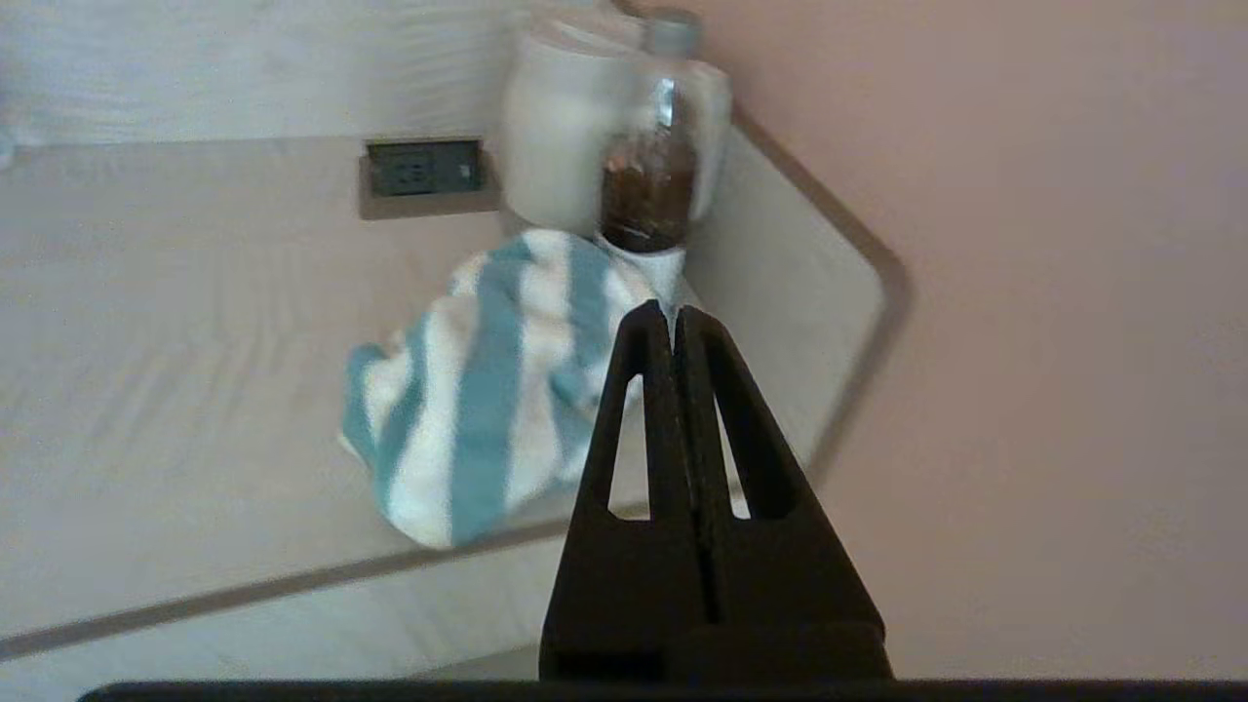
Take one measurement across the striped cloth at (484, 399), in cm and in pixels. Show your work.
Actual size ≈ 19.8 cm
Edges: (375, 487), (641, 275)
Size in the image = √((641 - 375)² + (487 - 275)²) = 340 px
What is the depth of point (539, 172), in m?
0.450
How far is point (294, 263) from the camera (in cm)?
50.7
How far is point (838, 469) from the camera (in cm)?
41.4
